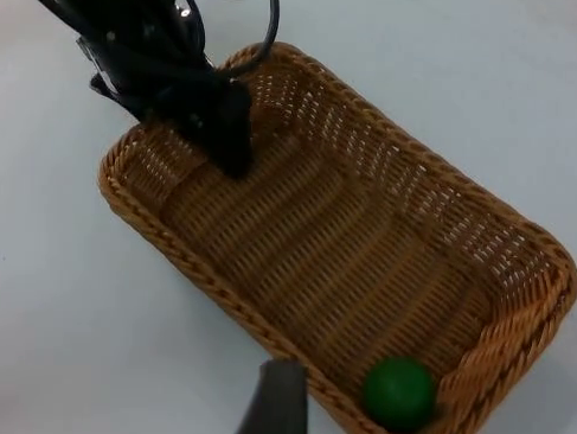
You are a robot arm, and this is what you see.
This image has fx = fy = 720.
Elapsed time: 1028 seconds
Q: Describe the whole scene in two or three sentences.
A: A rectangular brown wicker basket lies at an angle on a plain, light-coloured surface. A round green object rests inside it near the lower right corner. A black mechanical part with a cable reaches over the upper left end, and a blurry dark shape shows at the bottom edge.
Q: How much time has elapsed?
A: 1028 seconds
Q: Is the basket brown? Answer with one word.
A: Yes
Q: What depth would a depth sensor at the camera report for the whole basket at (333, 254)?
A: 52.9 cm.
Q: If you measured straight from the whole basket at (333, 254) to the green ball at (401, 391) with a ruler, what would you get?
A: 12.6 cm.
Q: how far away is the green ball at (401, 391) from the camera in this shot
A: 43.5 cm.
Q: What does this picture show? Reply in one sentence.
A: A brown woven basket with a round green object in one corner sits on a pale surface, with black robot parts reaching into view.
